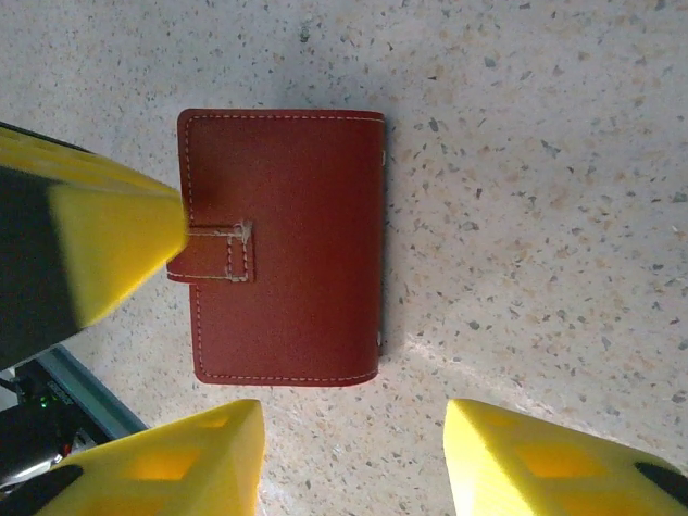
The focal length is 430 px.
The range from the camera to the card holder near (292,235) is 0.16m.
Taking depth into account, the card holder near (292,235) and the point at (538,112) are 0.09m apart.
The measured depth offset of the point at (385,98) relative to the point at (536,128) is 0.03m.
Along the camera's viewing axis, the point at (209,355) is 0.17m out.
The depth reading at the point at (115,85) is 0.27m.
